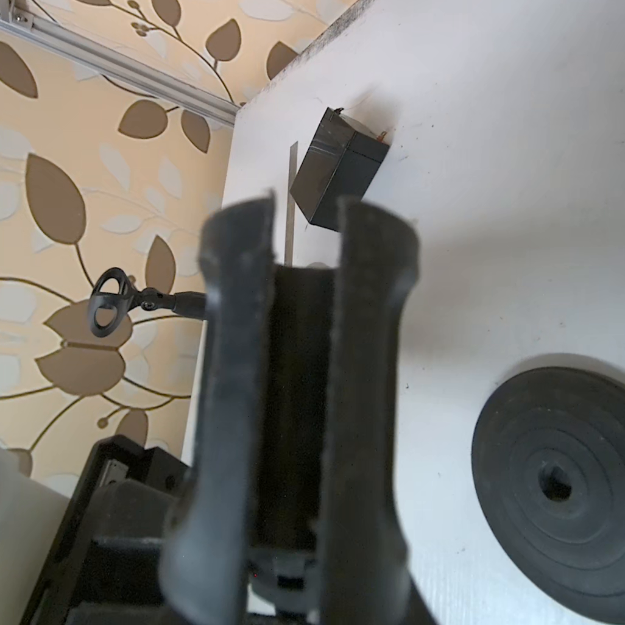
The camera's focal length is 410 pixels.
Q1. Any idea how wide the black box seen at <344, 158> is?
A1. The black box seen at <344, 158> measures 3.0 in across.

